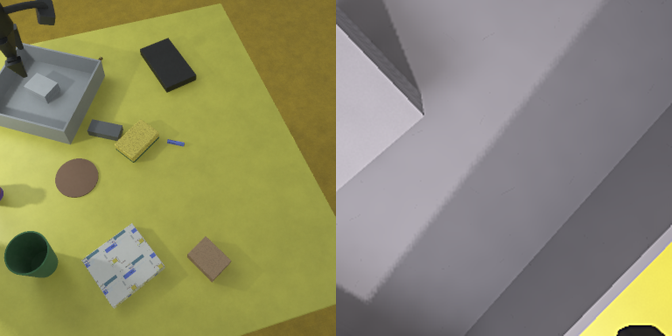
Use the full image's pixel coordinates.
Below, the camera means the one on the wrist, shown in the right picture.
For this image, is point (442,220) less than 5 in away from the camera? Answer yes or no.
No

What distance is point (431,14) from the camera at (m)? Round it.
Somewhere near 0.25 m.

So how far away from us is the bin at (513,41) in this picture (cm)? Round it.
That's 26 cm.

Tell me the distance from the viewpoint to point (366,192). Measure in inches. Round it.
About 11 in.

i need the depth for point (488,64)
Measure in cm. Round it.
It's roughly 26 cm from the lens.

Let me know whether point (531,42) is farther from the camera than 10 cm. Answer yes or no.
Yes

